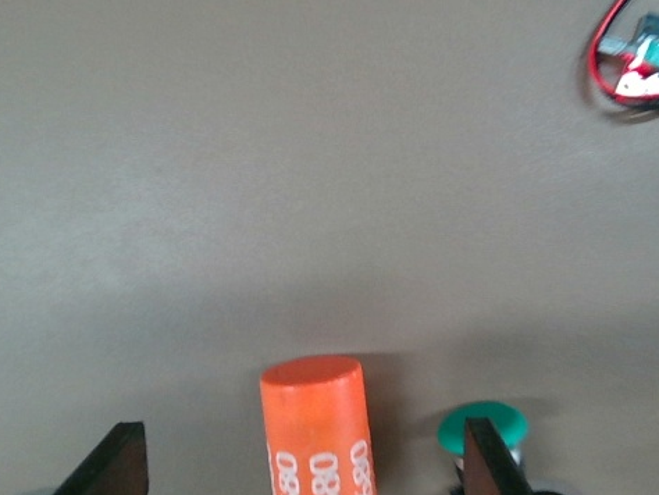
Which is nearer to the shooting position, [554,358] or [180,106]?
[554,358]

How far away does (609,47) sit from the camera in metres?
0.222

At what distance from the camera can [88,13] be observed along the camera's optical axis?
275 mm

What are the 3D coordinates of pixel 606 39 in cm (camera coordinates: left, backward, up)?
(-11.9, -22.3, 8.9)

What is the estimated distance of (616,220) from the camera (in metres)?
0.234

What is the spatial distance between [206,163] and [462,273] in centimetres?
13.5

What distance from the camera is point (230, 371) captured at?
0.895ft

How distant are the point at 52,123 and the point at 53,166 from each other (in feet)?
0.074

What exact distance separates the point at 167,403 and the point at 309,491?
0.310 ft

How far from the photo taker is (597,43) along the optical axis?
0.741ft

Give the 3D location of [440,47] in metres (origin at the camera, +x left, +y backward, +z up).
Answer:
(-0.051, -0.243, 0.092)

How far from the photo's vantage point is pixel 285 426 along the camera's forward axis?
0.746 ft

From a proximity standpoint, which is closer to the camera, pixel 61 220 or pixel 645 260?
pixel 645 260

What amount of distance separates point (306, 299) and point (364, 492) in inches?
3.51

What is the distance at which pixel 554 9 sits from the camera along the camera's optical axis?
0.233 m

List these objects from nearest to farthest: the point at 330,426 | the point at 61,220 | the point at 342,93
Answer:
1. the point at 330,426
2. the point at 342,93
3. the point at 61,220

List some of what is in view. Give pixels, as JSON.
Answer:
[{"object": "green-capped button", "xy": [455, 428]}]

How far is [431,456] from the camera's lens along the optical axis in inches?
10.11
